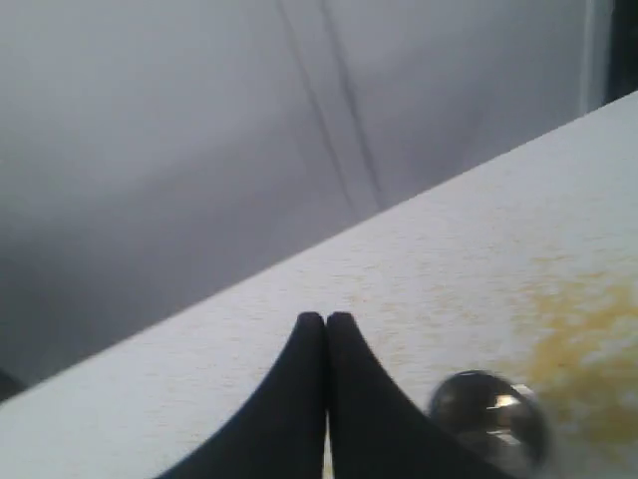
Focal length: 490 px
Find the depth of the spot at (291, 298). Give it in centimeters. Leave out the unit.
48.4

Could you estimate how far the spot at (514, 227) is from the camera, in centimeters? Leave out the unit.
45.9

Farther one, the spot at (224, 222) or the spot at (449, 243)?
spot at (224, 222)

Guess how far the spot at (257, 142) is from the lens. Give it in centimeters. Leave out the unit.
91.0

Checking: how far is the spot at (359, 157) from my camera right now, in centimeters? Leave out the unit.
101.5

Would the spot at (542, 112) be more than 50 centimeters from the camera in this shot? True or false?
true

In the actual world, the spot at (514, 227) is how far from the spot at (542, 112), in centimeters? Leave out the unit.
73.2

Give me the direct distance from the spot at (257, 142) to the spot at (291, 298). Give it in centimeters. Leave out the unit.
48.6

